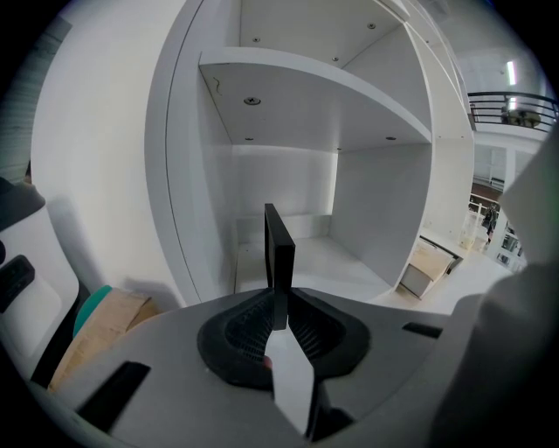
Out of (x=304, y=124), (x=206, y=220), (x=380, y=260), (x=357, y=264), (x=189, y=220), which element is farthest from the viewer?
(x=357, y=264)

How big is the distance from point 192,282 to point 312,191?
1.089ft

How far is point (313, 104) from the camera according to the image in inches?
3.74

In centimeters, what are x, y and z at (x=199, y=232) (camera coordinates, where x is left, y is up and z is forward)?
(5.2, -0.5, 7.7)

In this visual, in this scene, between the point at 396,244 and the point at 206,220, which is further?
the point at 396,244

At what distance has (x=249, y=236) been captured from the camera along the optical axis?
32.5cm

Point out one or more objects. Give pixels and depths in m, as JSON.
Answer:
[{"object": "shelf", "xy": [349, 260], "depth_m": 0.262}]

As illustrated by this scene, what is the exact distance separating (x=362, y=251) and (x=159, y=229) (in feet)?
1.04

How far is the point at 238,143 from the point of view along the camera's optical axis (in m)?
0.23

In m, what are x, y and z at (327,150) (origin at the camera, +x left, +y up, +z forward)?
(-0.112, 0.176, 0.285)

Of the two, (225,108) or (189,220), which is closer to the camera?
(189,220)

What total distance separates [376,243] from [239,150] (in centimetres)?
35.1

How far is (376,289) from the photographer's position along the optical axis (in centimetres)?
17.9

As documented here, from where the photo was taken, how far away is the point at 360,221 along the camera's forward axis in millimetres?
257

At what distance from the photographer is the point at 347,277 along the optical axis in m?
0.21

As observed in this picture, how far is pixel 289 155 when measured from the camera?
0.998 feet

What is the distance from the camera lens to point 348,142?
0.20m

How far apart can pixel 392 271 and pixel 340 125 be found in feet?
0.79
